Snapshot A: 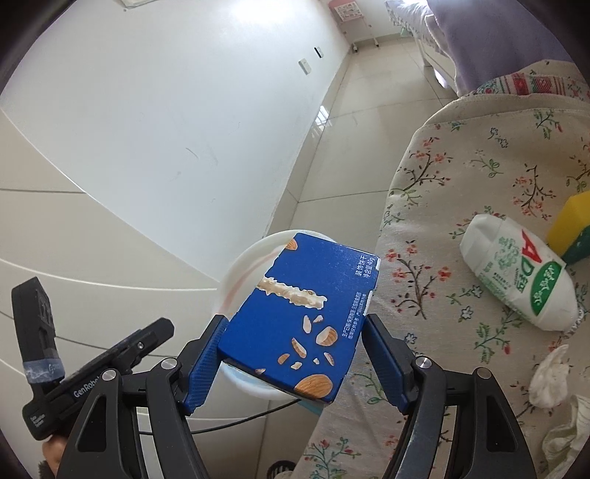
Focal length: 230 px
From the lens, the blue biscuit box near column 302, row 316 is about 10.4 centimetres away.
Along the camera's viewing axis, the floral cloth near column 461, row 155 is 15.9 centimetres out.
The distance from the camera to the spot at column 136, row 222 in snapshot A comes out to 35.8 centimetres.
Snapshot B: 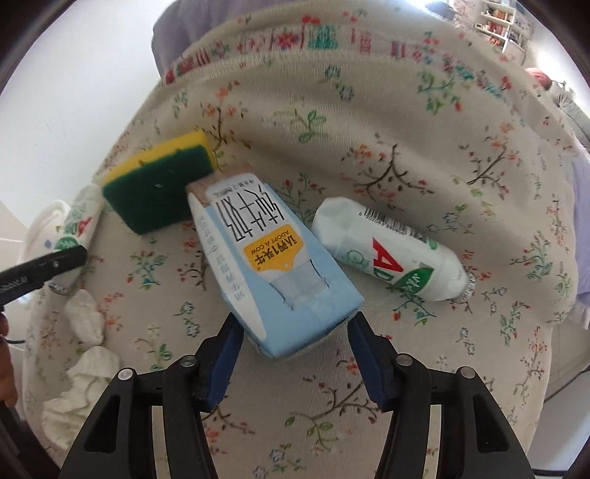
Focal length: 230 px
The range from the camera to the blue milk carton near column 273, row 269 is 9.9 centimetres.
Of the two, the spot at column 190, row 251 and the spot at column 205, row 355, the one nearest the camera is the spot at column 205, row 355.
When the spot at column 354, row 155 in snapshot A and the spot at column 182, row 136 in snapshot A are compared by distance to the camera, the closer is the spot at column 182, row 136 in snapshot A.
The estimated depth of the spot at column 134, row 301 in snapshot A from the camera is 26.3 centimetres.
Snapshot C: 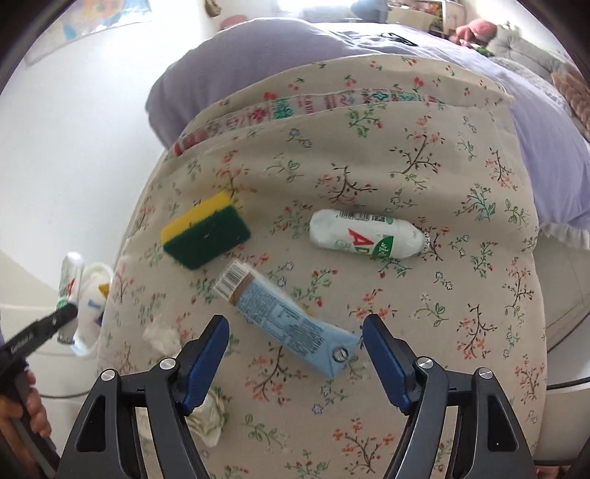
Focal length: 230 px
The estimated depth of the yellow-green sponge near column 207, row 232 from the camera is 21.0 centimetres.
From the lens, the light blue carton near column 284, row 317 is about 16.1 centimetres away.
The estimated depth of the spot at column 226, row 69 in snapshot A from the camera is 49.6 centimetres.
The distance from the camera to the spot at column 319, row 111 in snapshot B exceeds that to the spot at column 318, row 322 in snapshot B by 2.2 centimetres.
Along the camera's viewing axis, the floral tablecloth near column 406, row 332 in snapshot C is 18.2 centimetres out.
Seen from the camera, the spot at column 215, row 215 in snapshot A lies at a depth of 52.1 centimetres.
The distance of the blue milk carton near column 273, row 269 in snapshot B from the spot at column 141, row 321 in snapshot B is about 11.5 centimetres.
